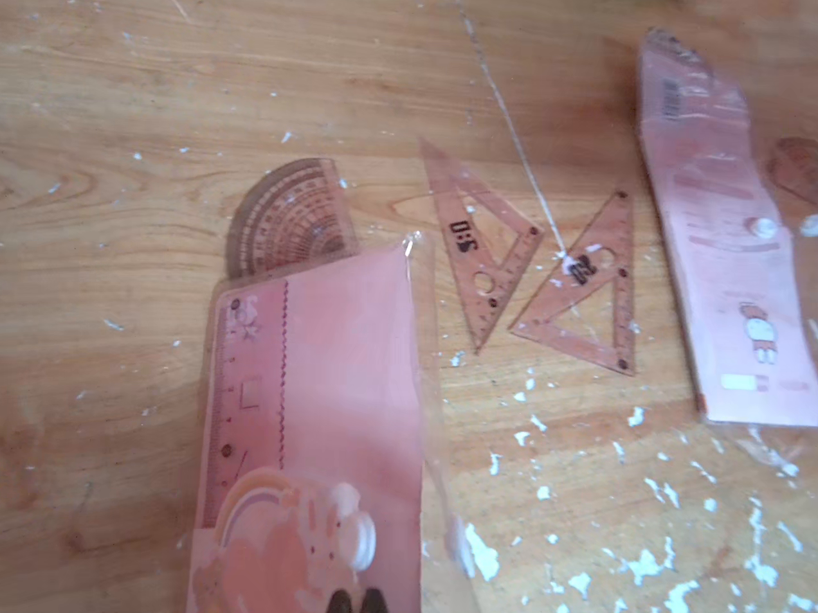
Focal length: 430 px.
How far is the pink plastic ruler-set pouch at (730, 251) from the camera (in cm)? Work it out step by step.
True size ≈ 22.7 cm
Opposite edges: (685, 47), (769, 424)
Apparent size = √((769 - 685)² + (424 - 47)²) = 386 px
Distance = focal length × true size / apparent size = 430 × 22.7 / 386 = 25.3 cm
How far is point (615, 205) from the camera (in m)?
0.238
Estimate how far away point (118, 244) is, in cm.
16.7
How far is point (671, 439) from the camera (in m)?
0.204
